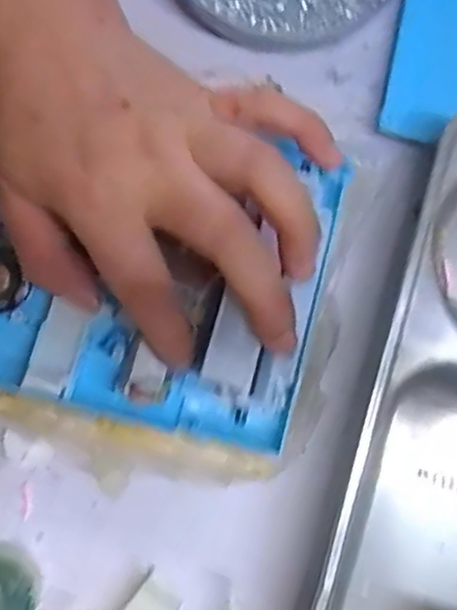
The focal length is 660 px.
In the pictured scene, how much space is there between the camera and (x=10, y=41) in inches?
9.26

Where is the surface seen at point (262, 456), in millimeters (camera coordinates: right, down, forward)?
(14, 60, 280)

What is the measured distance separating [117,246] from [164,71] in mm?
74

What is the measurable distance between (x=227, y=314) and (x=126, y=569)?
13.6 cm

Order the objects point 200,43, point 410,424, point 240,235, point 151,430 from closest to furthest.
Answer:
point 240,235, point 151,430, point 410,424, point 200,43

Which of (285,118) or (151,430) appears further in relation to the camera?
(151,430)

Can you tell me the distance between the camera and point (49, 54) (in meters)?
0.234

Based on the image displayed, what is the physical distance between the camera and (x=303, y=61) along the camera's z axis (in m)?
0.327

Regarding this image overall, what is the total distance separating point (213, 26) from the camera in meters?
0.322

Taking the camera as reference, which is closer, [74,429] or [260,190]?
[260,190]

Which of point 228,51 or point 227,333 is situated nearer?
point 227,333

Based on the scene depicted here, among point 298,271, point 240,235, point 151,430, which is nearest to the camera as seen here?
point 240,235

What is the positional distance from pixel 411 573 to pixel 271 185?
0.196 metres

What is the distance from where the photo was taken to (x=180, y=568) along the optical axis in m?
0.314

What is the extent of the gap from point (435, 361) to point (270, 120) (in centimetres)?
13.1

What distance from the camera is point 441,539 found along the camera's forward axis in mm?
315

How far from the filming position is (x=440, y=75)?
0.324m

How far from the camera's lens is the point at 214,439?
0.279 m

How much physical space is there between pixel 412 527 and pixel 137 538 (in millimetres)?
124

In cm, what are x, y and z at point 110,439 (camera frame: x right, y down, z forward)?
(-4.8, 5.3, 27.9)

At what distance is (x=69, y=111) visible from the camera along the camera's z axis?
0.754 feet

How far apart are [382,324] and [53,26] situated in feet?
0.725

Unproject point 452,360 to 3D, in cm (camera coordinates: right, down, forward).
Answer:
(10.0, 2.3, 29.6)
